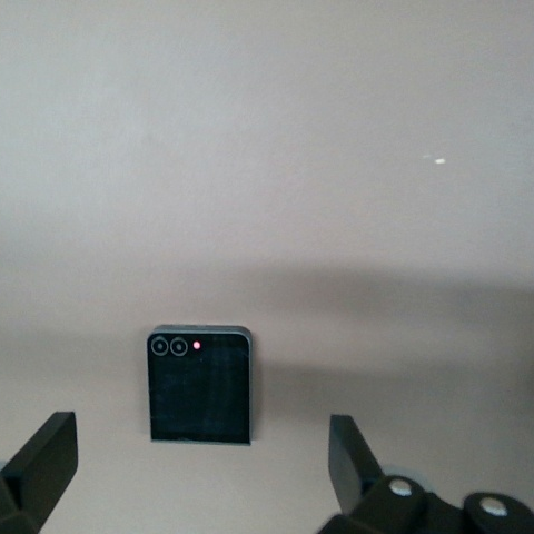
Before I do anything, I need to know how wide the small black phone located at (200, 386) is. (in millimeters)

Around 70 mm.

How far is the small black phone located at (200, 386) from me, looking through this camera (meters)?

Around 0.296 m.

